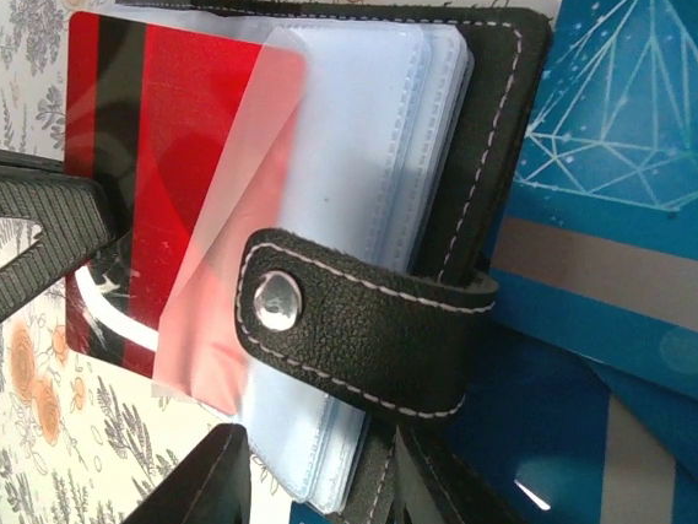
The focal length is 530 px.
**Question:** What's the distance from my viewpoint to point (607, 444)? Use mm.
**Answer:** 79mm.

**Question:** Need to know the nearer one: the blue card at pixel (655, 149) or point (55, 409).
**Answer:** The blue card at pixel (655, 149).

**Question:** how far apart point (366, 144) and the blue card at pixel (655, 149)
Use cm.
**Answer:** 4.4cm.

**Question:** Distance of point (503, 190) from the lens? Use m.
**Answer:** 0.087m.

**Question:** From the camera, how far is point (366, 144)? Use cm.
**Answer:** 9.4cm.

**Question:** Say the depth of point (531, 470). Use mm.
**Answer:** 87mm.

